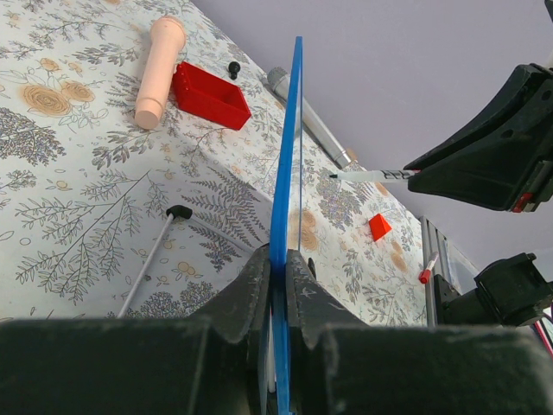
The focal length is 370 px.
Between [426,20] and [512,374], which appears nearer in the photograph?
[512,374]

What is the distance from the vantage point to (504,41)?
659 millimetres

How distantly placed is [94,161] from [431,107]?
2.122ft

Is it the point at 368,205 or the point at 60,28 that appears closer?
the point at 60,28

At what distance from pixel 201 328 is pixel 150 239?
30.1 centimetres

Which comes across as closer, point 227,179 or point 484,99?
point 227,179

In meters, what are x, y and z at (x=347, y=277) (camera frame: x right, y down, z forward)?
(0.093, 0.092, 0.483)

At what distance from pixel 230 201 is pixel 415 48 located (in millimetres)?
516

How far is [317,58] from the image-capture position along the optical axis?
2.496 feet

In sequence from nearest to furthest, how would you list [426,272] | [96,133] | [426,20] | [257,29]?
1. [96,133]
2. [426,272]
3. [426,20]
4. [257,29]

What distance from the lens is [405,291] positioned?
0.56 m

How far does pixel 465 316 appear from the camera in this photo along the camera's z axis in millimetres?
547

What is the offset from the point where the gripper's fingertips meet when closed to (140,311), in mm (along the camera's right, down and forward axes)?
(-100, 56, 124)

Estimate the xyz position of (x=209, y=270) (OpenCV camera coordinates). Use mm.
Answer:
(-61, 57, 340)

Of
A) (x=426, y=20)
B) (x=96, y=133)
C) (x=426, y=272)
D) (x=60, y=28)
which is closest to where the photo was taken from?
(x=96, y=133)

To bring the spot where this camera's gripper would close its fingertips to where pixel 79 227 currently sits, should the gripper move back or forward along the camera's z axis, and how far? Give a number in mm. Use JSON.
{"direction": "forward", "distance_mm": 136}

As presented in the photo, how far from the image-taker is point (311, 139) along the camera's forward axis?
0.70 metres

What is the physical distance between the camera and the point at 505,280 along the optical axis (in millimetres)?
510

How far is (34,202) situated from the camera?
27.4cm

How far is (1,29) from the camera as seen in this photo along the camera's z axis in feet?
1.19

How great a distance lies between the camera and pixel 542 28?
0.64 meters

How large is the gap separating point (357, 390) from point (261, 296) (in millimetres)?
65

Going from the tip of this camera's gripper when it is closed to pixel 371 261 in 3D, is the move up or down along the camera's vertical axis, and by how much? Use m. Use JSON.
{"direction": "down", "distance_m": 0.061}

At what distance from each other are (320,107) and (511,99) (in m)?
0.55

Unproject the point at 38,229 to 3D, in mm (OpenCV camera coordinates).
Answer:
(-169, 16, 264)

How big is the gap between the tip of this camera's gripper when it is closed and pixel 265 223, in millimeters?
295

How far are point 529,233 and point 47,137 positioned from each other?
0.91 meters
